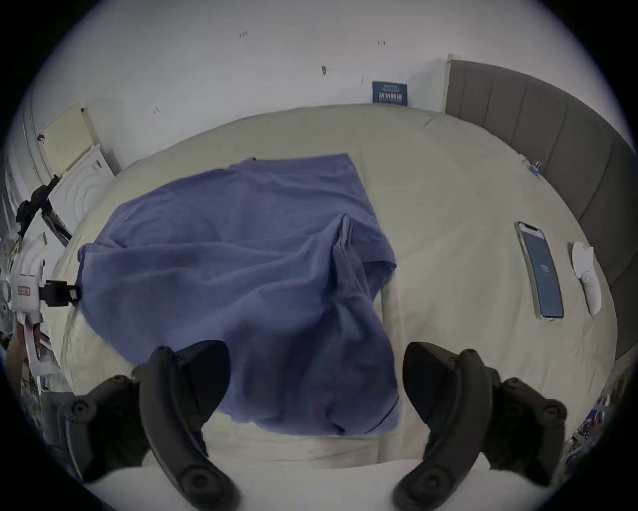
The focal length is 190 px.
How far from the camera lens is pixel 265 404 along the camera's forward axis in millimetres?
126

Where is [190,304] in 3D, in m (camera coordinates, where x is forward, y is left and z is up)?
(0.197, 0.161, -0.060)

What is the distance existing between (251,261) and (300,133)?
288mm

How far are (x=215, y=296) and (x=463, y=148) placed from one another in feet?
1.67

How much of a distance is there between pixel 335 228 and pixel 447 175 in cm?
19.5

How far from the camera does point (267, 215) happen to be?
0.26 metres

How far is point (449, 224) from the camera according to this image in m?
0.18

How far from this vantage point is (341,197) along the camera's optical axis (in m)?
0.21

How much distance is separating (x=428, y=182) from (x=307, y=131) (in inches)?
10.40

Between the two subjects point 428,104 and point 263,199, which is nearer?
point 263,199

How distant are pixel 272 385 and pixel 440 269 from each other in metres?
0.18

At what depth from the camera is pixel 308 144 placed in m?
0.30

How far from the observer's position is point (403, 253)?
162 mm

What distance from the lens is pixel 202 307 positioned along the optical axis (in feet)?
0.64

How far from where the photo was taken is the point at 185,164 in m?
0.33

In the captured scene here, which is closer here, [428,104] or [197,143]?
[197,143]

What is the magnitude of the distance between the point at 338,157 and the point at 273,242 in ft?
0.52

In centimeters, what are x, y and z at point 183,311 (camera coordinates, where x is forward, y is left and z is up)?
(19.3, 17.1, -7.0)

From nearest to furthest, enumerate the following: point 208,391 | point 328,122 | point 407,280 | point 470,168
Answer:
point 208,391, point 407,280, point 470,168, point 328,122

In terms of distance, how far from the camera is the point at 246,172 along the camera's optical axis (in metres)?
0.27

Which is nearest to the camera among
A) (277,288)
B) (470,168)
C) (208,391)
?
(208,391)

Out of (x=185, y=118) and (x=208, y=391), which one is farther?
(x=185, y=118)

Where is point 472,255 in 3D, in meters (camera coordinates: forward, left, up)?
(0.153, -0.158, 0.001)
